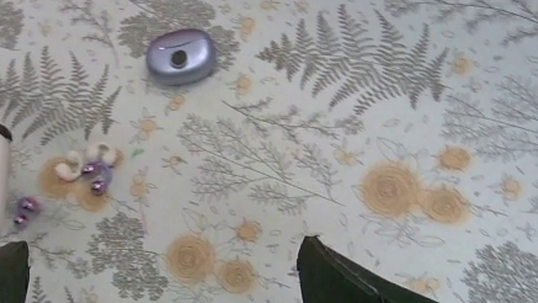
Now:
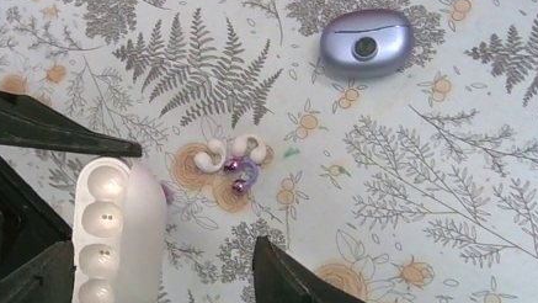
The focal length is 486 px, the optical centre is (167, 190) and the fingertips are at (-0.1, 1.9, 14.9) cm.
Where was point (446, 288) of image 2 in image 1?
[272, 238]
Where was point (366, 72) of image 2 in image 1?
[184, 78]
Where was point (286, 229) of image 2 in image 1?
[141, 216]
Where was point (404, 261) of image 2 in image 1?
[238, 223]
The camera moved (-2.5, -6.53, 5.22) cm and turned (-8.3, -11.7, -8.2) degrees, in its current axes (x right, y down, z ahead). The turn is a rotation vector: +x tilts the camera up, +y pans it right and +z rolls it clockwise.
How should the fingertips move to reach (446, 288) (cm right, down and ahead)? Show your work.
In image 1: (272, 238)
Lens distortion: small
Without the rotation = (272, 238) rotated by (8.3, 11.7, 8.2) degrees = (378, 191)
Parallax in y = 191 − 288 = -97 px
Pixels from centre = 191 − 190 = 1 px
Depth = (focal length × move down − pixels from centre × move ahead) / parallax = (486 × (-6.53) − 1 × 5.22) / (-97) = (-3173.58 − 5.22) / (-97) = -3178.8 / (-97) = 32.8 cm
Right of the camera ≈ 19.0 cm
Down from the camera ≈ 6.7 cm
Offset = (right, down, depth) − fingertips = (19.0, 6.7, 32.8) − (-0.1, 1.9, 14.9) = (19.1, 4.8, 17.9) cm
Between the fingers? no
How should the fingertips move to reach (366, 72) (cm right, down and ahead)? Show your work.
In image 1: (184, 78)
Lens distortion: small
Without the rotation = (184, 78) rotated by (8.3, 11.7, 8.2) degrees = (311, 7)
Parallax in y = 7 − 72 = -65 px
Pixels from centre = 7 − 190 = -183 px
Depth = (focal length × move down − pixels from centre × move ahead) / parallax = (486 × (-6.53) − (-183) × 5.22) / (-65) = (-3173.58 − (-955.26)) / (-65) = -2218.32 / (-65) = 34.1 cm
Right of the camera = (x − centre x) × depth / focal length = (366 − 167) × 34.1 / 486 = 14.0 cm
Down from the camera = (y − centre y) × depth / focal length = (72 − 190) × 34.1 / 486 = -8.3 cm
Offset = (right, down, depth) − fingertips = (14.0, -8.3, 34.1) − (-0.1, 1.9, 14.9) = (14.1, -10.2, 19.2) cm
Between the fingers? no
